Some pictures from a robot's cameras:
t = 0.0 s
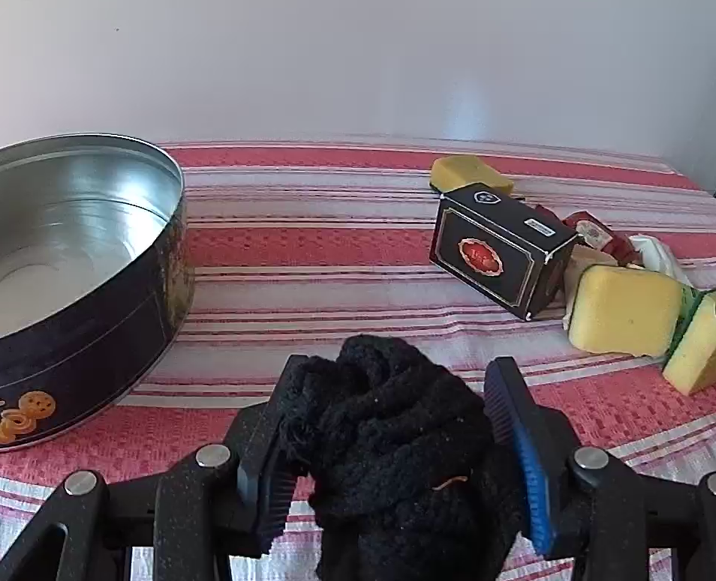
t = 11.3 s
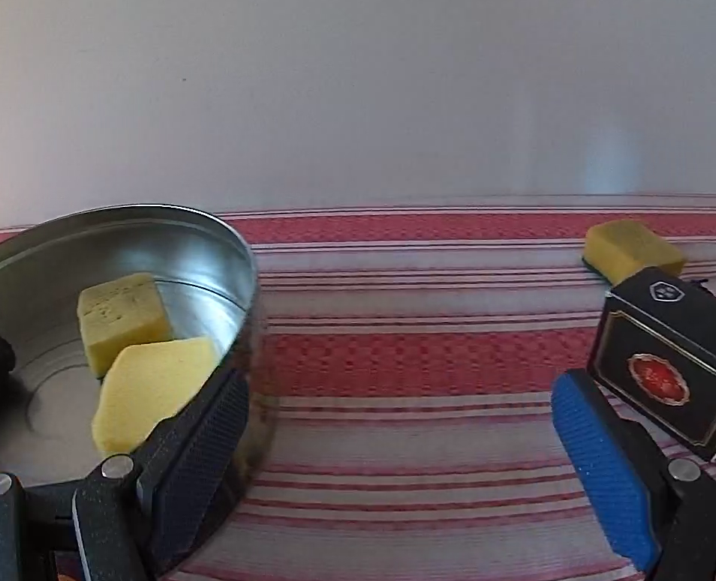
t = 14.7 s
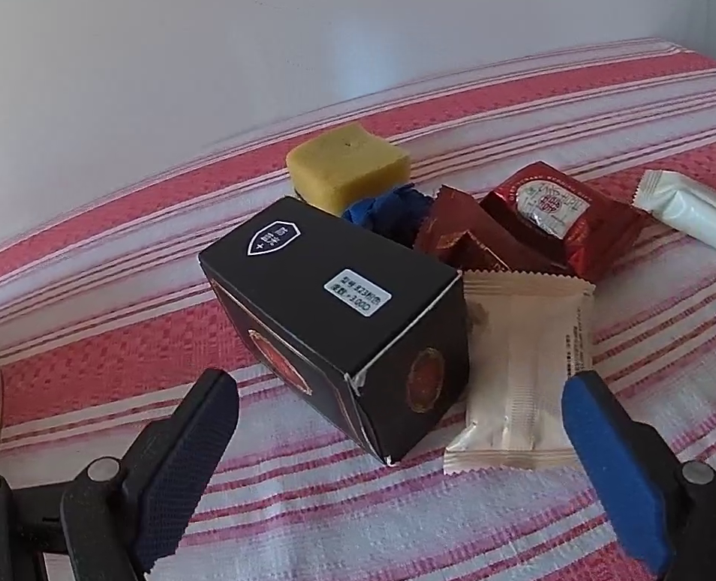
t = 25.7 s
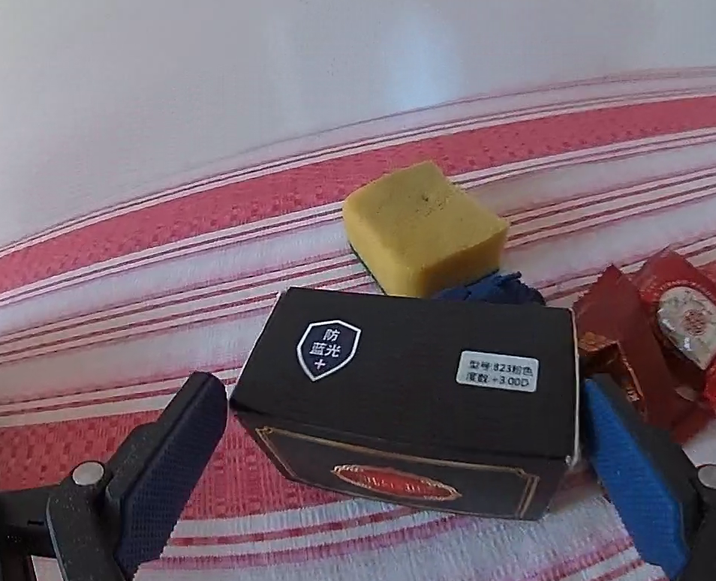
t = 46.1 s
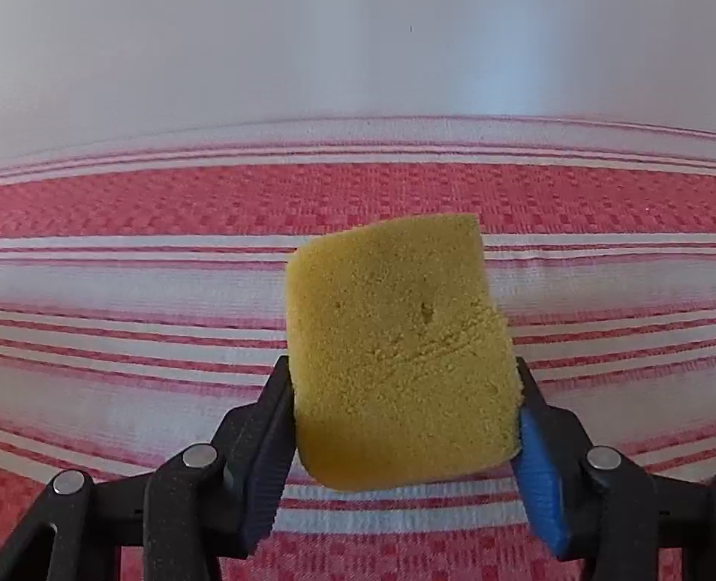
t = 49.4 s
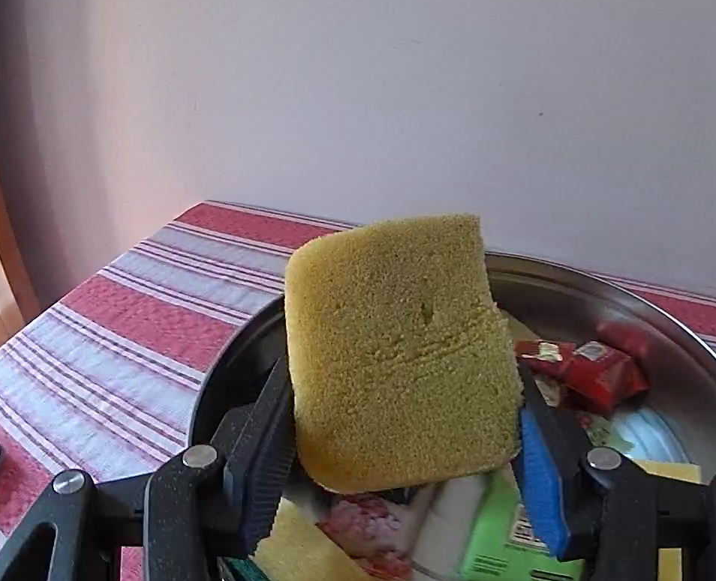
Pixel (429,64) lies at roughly 0.346 metres from the camera.
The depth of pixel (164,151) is 0.492 metres.
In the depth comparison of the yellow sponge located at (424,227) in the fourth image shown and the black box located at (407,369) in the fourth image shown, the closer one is the black box.
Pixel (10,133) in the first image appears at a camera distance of 0.427 metres.
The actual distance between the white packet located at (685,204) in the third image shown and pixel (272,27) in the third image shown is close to 0.323 metres.
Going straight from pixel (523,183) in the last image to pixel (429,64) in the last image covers 0.129 metres.
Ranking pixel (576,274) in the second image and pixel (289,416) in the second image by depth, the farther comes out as pixel (576,274) in the second image.
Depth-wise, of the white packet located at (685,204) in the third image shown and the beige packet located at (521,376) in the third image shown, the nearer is the beige packet.
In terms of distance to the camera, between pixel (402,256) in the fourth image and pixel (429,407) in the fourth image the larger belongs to pixel (402,256) in the fourth image.
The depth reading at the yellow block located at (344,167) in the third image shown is 0.238 metres.
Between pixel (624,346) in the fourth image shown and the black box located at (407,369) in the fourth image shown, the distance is 0.072 metres.
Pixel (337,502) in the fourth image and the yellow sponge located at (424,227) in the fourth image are 0.113 metres apart.
